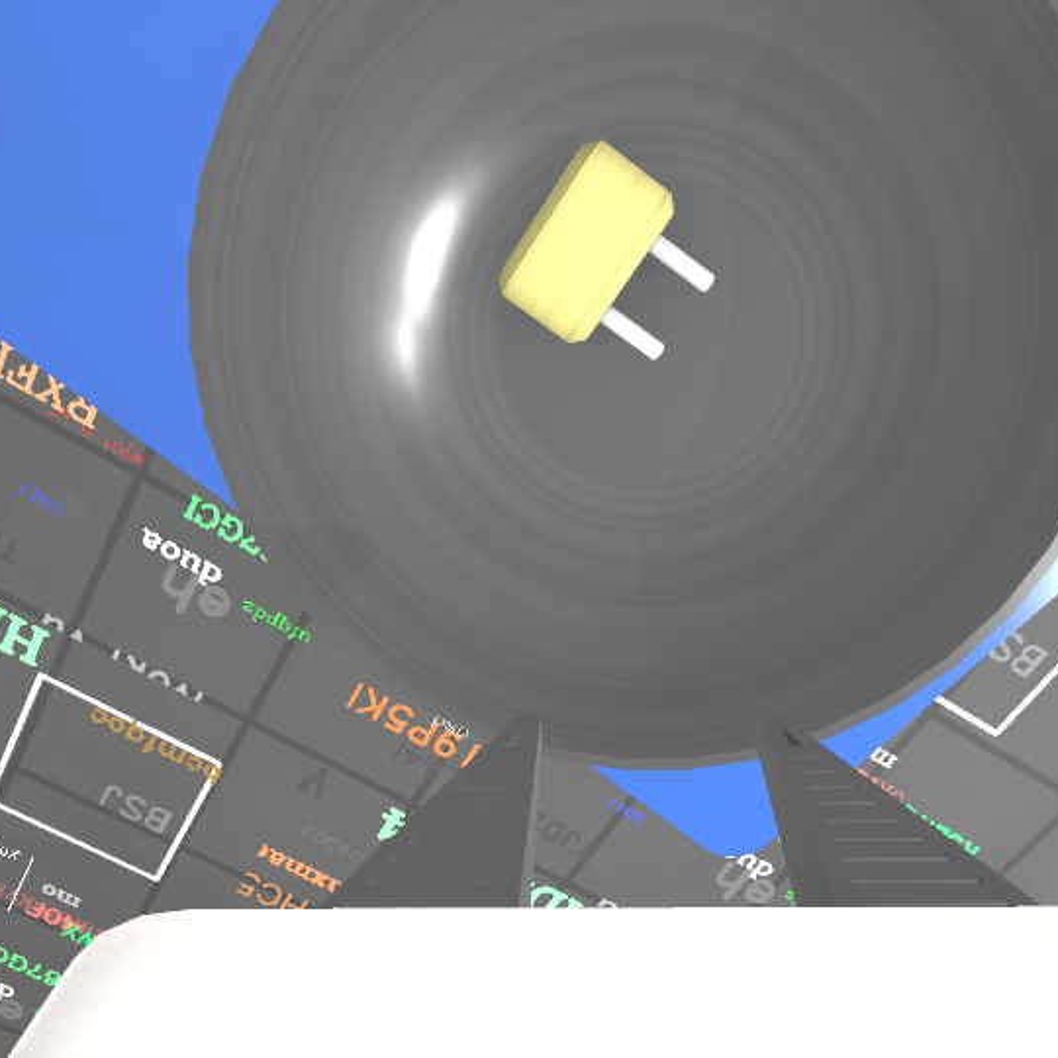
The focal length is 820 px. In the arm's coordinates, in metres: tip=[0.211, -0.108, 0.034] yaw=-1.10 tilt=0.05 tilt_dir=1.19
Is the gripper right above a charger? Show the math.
Charger: at (594, 247)
Going straight down, the gripper lands at: (637, 556)
Offset right in the picture ≈ -0.011 m
Offset up in the picture ≈ 0.077 m
Picture right, in the arm's axes = (cos(yaw), sin(yaw)) = (cos(-1.10), sin(-1.10)) = (0.454, -0.891)
Picture up, in the arm's axes = (-sin(yaw), cos(yaw)) = (0.891, 0.454)
Move = offset right * picture right + offset up * picture up = -0.011 * (0.454, -0.891) + 0.077 * (0.891, 0.454) = (0.064, 0.045) m
Target = tip + move = (0.211, -0.108) + (0.064, 0.045) = (0.275, -0.063) m
Distance to move = sqrt(0.064^2 + 0.045^2) = 0.078 m
Lined up (within 0.02 m)? 0.078 >= 0.02, so no
